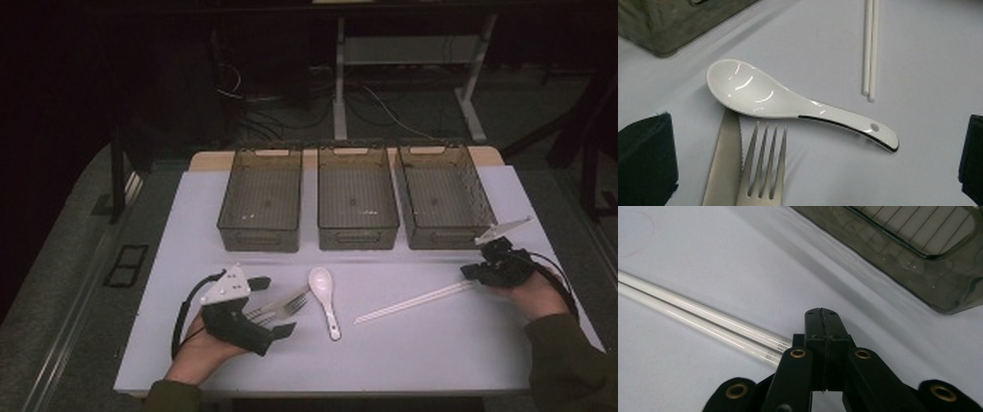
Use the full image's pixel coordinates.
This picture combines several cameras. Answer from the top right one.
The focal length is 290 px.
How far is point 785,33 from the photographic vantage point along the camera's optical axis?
27.9 centimetres

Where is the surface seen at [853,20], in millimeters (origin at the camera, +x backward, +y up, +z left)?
(-312, 87, -55)

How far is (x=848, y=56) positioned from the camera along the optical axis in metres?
0.265

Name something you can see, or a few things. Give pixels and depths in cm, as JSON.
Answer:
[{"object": "fork", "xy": [760, 194], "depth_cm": 16.1}]

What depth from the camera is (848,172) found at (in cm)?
18.0

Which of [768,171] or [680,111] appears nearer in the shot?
[768,171]

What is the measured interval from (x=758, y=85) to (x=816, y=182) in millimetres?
81

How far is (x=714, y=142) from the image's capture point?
18.2 centimetres

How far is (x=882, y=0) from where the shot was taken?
0.355 m

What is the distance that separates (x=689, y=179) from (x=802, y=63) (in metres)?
0.132

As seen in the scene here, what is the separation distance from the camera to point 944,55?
0.944 feet

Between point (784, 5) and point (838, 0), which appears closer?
point (784, 5)

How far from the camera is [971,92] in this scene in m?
0.253

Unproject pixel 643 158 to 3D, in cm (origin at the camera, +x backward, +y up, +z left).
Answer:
(-6.7, -1.3, 3.7)

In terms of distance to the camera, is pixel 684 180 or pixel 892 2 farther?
pixel 892 2

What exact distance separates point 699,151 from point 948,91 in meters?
0.205

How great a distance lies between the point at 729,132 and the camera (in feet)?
0.609
